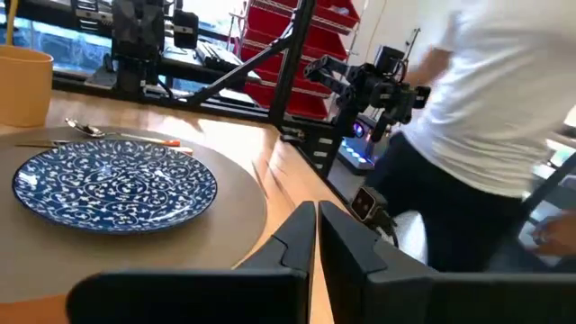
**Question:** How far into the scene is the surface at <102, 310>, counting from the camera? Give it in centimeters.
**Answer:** 3.5 cm.

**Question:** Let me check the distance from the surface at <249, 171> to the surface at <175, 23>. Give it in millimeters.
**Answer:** 295 mm.

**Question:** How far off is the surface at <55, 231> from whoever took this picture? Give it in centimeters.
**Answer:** 27.3 cm.

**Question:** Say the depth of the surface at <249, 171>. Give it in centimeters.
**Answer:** 48.5 cm.

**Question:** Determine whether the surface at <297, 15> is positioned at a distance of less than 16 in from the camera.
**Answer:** No.

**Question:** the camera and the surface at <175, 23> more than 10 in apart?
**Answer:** Yes.

